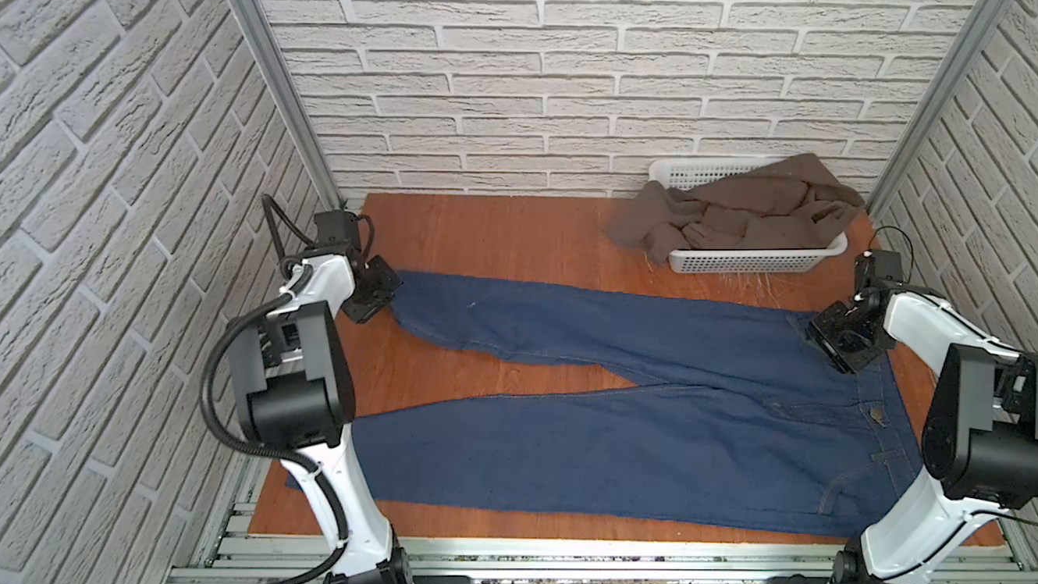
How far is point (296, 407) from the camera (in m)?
0.533
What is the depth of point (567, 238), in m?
1.192
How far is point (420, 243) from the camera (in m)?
1.171
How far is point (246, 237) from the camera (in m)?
0.943
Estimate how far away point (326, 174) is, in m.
1.190
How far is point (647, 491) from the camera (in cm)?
85.8
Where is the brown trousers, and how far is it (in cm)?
(713, 213), 117.8 cm
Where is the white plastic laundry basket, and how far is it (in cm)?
(677, 176), 120.9 cm
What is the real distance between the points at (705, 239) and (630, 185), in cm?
24.0
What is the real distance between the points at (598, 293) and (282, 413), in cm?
66.3
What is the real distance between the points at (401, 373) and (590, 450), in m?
0.355
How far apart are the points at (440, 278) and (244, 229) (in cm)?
35.4
